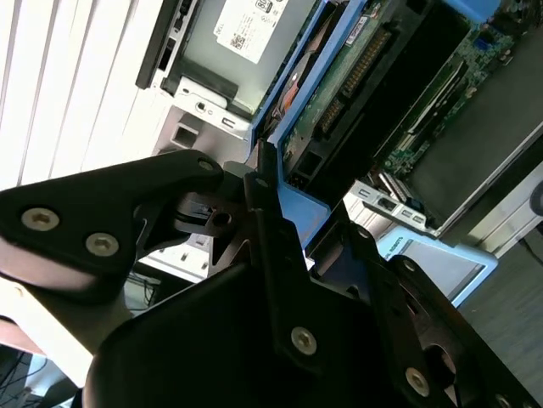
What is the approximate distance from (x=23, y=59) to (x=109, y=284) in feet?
1.635

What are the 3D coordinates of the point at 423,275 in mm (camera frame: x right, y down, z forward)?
(54, 26, 117)

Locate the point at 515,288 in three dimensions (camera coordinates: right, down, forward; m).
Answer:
(1.350, 0.477, 1.830)

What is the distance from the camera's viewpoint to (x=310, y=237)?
131 mm

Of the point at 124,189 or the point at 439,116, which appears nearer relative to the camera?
the point at 124,189

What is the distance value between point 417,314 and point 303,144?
0.075 meters

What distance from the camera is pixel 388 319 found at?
0.082 metres

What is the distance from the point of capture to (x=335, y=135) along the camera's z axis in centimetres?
13.1

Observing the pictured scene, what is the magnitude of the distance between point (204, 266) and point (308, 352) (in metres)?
0.561

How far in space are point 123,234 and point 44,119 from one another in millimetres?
499

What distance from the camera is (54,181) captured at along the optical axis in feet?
0.253

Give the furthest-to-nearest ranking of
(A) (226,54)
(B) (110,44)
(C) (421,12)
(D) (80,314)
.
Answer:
(B) (110,44), (A) (226,54), (C) (421,12), (D) (80,314)

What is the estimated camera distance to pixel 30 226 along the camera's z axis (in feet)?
0.208

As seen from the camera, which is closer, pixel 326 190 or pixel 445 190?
pixel 326 190

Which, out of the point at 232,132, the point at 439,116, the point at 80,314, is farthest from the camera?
the point at 439,116

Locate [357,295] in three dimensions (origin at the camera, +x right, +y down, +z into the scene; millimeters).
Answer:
(25, 27, 97)

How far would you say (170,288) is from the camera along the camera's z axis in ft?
4.548

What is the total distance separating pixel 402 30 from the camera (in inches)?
4.49

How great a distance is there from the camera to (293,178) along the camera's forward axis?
14.1cm

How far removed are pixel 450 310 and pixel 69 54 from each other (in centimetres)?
49.5

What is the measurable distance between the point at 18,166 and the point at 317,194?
54.0cm

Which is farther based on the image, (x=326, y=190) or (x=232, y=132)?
(x=232, y=132)

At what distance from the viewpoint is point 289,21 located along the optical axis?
0.268m
